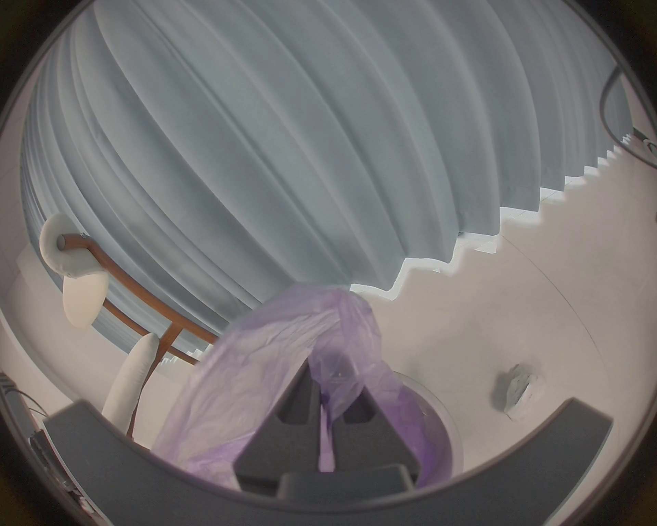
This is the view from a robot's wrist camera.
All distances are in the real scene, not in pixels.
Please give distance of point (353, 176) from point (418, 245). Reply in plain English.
The distance separating point (353, 176) and point (418, 245) is roughly 11.2 in.

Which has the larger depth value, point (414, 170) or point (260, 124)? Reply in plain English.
Comparing point (414, 170) with point (260, 124), the object at greater depth is point (414, 170).

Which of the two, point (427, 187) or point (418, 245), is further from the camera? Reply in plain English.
Of the pair point (427, 187) and point (418, 245), the one farther out is point (418, 245).

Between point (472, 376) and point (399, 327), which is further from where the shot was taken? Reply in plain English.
In terms of distance to the camera, between point (399, 327) and point (472, 376) the larger belongs to point (399, 327).

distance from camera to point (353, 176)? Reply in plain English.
By my estimate, point (353, 176) is 14.1 in from the camera.

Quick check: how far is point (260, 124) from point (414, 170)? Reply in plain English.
distance from point (260, 124) to point (414, 170) is roughly 13.3 in

